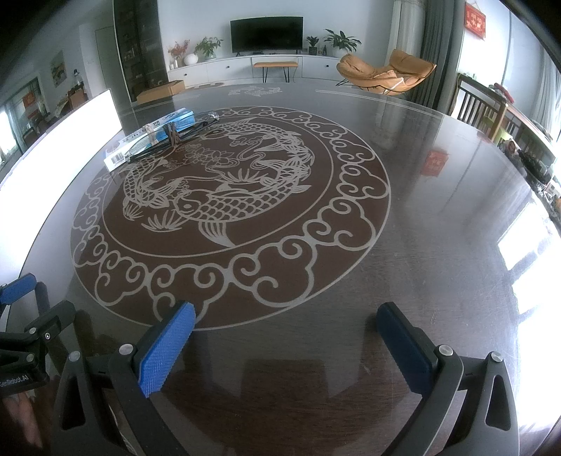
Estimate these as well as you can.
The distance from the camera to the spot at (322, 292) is 124 mm.
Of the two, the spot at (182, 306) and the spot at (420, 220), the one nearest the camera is the spot at (182, 306).
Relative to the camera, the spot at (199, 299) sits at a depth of 120 mm.
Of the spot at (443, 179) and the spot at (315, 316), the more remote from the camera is the spot at (443, 179).
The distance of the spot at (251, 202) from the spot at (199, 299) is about 84 mm.
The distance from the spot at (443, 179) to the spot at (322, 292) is 217 mm.
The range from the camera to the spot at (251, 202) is 166 mm.
